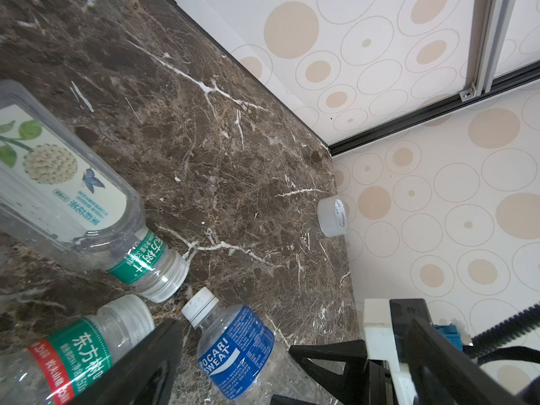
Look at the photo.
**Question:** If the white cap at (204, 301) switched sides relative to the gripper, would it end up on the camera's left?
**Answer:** No

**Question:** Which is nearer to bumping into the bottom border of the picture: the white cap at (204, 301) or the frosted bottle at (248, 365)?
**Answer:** The frosted bottle

